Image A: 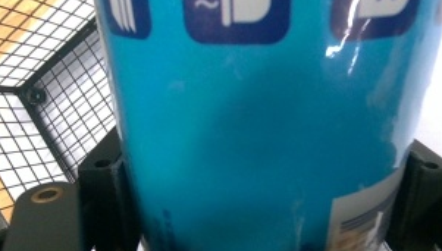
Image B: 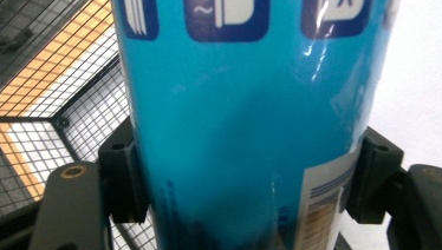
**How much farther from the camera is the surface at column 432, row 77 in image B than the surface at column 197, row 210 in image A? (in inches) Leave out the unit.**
7.0

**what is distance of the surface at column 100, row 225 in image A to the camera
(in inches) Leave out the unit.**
3.2

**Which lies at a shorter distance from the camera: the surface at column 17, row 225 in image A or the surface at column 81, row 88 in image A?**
surface at column 17, row 225 in image A

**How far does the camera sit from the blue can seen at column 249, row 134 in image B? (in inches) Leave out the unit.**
2.2

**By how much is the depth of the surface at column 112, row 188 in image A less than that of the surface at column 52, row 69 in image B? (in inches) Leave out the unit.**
9.0

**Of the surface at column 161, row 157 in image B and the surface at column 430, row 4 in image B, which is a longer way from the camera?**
surface at column 430, row 4 in image B

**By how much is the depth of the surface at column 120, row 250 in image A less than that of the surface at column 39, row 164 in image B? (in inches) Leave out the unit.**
9.0

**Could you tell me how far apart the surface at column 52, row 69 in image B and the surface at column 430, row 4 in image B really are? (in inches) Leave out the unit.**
15.9

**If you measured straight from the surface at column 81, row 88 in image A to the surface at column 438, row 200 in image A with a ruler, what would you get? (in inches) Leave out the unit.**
9.5

